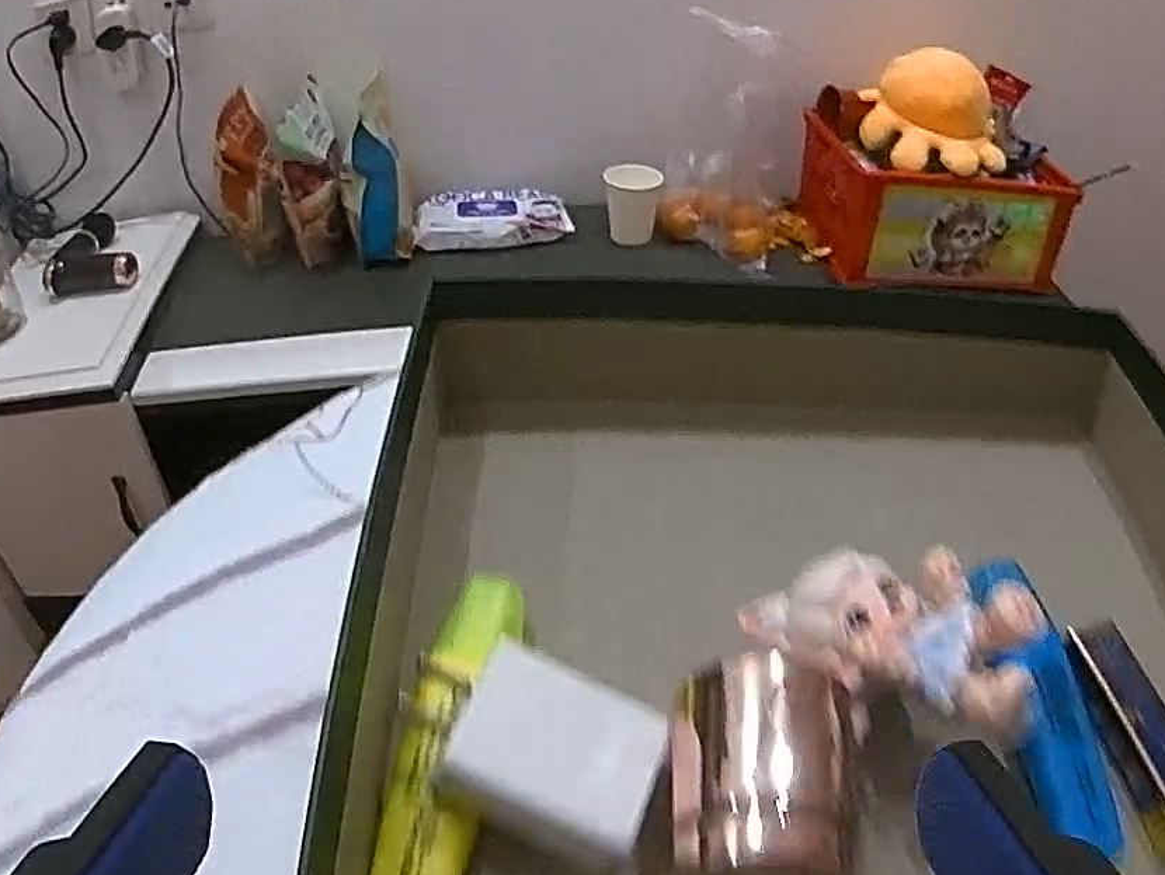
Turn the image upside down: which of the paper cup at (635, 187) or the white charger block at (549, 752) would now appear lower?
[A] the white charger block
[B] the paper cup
[B] the paper cup
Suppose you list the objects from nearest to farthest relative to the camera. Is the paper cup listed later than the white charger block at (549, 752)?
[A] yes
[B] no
[A] yes
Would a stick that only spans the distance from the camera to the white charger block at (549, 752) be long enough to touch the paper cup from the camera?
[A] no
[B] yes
[A] no
